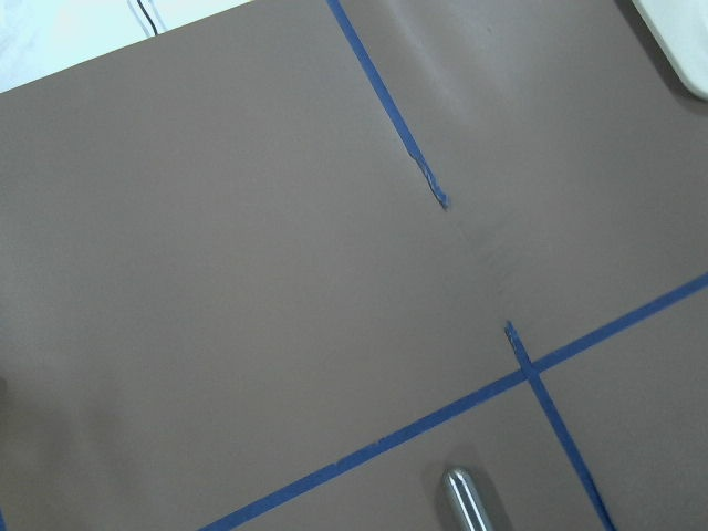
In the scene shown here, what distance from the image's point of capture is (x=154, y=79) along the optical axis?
0.45m

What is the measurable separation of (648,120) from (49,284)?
0.53 meters

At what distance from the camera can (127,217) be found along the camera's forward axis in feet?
1.36

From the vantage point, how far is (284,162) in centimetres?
43.4

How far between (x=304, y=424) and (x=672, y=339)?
302 millimetres

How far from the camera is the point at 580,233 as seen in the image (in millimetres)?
433

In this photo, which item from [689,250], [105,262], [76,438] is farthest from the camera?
[689,250]

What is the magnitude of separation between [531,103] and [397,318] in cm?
22.9

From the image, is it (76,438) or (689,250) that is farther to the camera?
(689,250)

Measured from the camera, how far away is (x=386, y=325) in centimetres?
40.7

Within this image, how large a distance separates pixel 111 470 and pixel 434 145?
36.0 cm

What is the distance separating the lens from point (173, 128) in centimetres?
43.5

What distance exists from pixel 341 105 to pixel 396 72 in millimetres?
60

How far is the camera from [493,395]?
1.309ft

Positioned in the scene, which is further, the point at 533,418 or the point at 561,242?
the point at 561,242

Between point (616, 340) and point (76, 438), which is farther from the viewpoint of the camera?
point (616, 340)

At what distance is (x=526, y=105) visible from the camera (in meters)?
0.46

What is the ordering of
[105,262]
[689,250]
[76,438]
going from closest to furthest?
1. [76,438]
2. [105,262]
3. [689,250]

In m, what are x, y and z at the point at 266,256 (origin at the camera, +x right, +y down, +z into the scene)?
(-0.071, -0.010, 0.415)

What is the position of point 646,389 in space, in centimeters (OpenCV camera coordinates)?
(23.1, 9.6, 40.6)

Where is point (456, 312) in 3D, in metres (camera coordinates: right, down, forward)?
(0.081, 0.035, 0.413)

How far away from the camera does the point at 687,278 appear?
429 mm

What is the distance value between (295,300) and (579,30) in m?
0.36
